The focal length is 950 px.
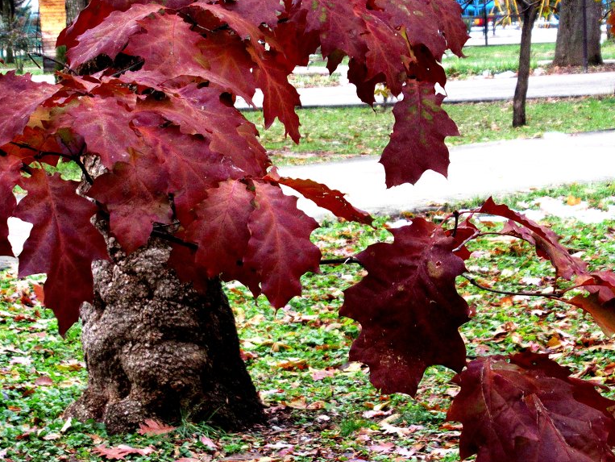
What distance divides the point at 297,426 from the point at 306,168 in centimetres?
613

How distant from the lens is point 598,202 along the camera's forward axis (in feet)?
26.5

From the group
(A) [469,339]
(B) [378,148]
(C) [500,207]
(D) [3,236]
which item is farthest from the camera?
(B) [378,148]

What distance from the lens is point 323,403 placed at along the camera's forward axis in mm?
4713

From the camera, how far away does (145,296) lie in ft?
14.1

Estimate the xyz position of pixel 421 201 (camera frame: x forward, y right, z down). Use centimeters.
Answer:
(852, 102, -27)

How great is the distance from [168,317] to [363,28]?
2752 mm

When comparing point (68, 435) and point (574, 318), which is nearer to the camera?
point (68, 435)

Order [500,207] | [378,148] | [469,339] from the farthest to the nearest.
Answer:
[378,148]
[469,339]
[500,207]

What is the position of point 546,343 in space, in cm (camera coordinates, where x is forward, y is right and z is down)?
(527, 131, 61)

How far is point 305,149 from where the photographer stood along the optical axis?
1237cm

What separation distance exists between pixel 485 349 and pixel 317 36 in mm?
3666

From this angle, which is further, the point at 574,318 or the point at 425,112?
the point at 574,318

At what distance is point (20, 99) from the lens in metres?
1.37

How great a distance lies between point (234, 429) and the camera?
4.32 metres

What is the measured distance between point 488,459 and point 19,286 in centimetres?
562

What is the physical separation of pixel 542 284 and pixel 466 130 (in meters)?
7.91

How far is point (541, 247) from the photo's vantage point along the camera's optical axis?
1.61 meters

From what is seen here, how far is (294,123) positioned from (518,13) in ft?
22.9

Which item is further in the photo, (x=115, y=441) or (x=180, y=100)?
(x=115, y=441)

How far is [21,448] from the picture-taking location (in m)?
4.23

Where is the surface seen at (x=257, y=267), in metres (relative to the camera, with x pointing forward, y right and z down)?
(1.43, -0.07, 0.05)

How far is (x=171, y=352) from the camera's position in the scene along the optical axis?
428 cm
